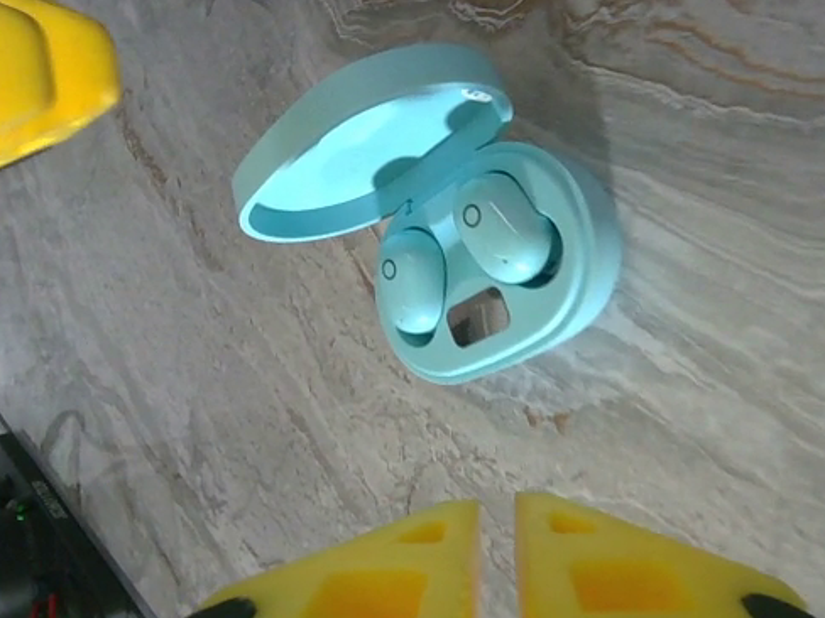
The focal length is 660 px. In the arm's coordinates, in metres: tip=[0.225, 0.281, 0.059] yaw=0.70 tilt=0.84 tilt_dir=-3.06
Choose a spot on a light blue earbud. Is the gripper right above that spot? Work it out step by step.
Light blue earbud: at (506, 233)
Spot straight below the gripper: (650, 461)
Gap right in the image ≈ -0.013 m
Gap up in the image ≈ 0.044 m
Image right, in the arm's axes = (cos(yaw), sin(yaw)) = (cos(0.70), sin(0.70)) = (0.765, 0.644)
Image up, in the arm's axes = (-sin(yaw), cos(yaw)) = (-0.644, 0.765)
Move = gap right × image right + gap up × image up = -0.013 × (0.765, 0.644) + 0.044 × (-0.644, 0.765) = (-0.038, 0.025) m
Goal = tip + move = (0.225, 0.281) + (-0.038, 0.025) = (0.187, 0.306) m
Length of the move = √((-0.038)² + 0.025²) = 0.045 m
Lined up (within 0.02 m)? 0.045 ≥ 0.02, so no
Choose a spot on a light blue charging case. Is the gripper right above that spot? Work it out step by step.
Light blue charging case: at (381, 142)
Spot straight below the gripper: (650, 461)
Gap right in the image ≈ -0.041 m
Gap up in the image ≈ 0.063 m
Image right, in the arm's axes = (cos(yaw), sin(yaw)) = (cos(0.70), sin(0.70)) = (0.765, 0.644)
Image up, in the arm's axes = (-sin(yaw), cos(yaw)) = (-0.644, 0.765)
Move = gap right × image right + gap up × image up = -0.041 × (0.765, 0.644) + 0.063 × (-0.644, 0.765) = (-0.072, 0.022) m
Goal = tip + move = (0.225, 0.281) + (-0.072, 0.022) = (0.153, 0.303) m
Length of the move = √((-0.072)² + 0.022²) = 0.075 m
Lined up (within 0.02 m)? 0.075 ≥ 0.02, so no
